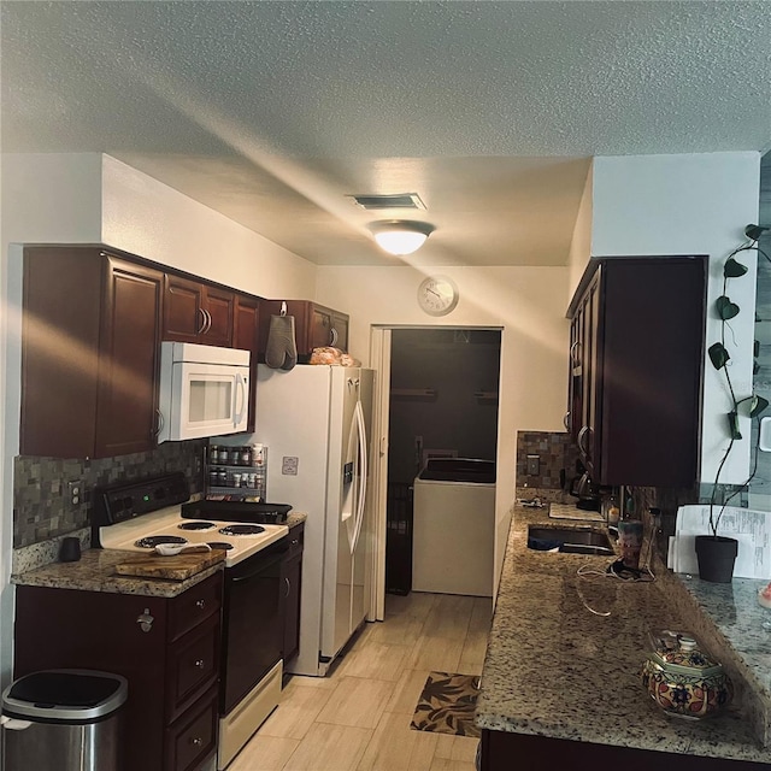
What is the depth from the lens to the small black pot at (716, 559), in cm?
246.3
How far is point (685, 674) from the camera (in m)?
1.835
